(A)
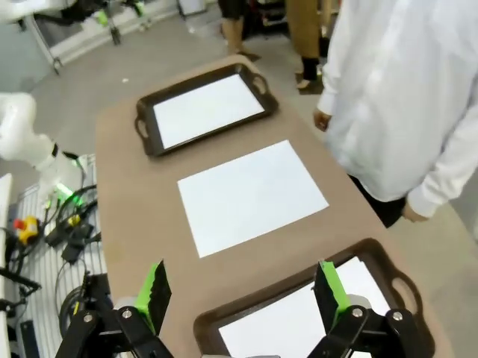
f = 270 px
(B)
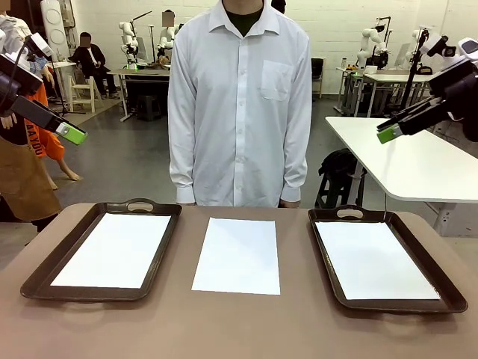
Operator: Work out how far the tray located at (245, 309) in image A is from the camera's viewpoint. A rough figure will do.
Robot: around 47 centimeters
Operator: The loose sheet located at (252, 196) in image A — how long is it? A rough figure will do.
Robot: around 30 centimeters
